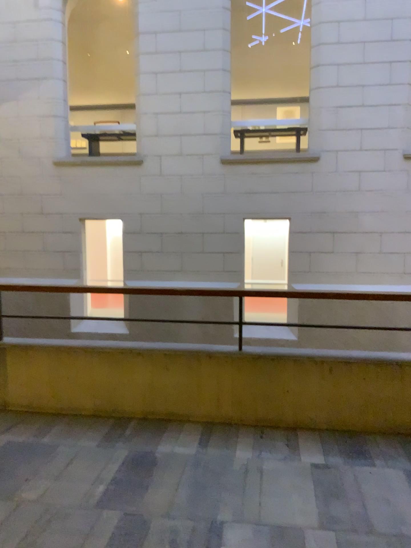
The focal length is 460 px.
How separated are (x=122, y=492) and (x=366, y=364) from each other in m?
1.74

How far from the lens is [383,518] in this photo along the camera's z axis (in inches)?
85.2

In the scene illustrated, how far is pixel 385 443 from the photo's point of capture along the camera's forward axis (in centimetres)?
288

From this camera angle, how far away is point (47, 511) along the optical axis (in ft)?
7.20

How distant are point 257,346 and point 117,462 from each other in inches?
45.8

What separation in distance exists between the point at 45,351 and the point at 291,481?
6.44 feet

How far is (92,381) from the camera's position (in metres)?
3.33

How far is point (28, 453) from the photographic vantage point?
9.00ft

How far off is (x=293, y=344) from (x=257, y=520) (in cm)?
127

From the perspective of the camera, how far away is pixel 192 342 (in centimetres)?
323

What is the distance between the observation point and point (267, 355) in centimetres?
314

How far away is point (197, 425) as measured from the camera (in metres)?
3.13

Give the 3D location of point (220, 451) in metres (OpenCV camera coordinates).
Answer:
(0.10, 1.12, 2.78)

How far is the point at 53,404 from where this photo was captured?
3.38 meters

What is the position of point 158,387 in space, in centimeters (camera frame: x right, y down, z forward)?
(-33, 85, 327)

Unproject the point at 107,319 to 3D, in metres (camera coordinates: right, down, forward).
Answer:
(-0.73, 0.38, 3.41)

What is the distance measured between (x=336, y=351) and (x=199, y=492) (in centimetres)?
132

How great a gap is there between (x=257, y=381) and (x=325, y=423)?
54cm
